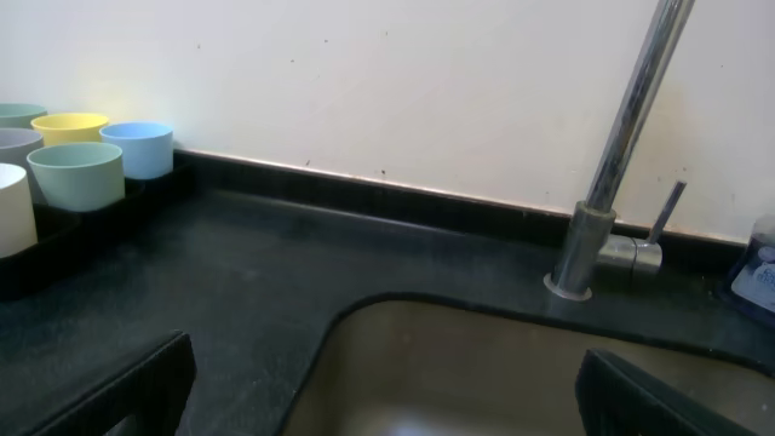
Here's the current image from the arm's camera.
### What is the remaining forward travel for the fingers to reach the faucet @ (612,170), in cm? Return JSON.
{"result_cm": 27.9}

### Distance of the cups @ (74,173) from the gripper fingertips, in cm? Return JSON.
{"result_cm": 42.0}

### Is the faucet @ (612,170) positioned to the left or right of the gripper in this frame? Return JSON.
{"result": "right"}

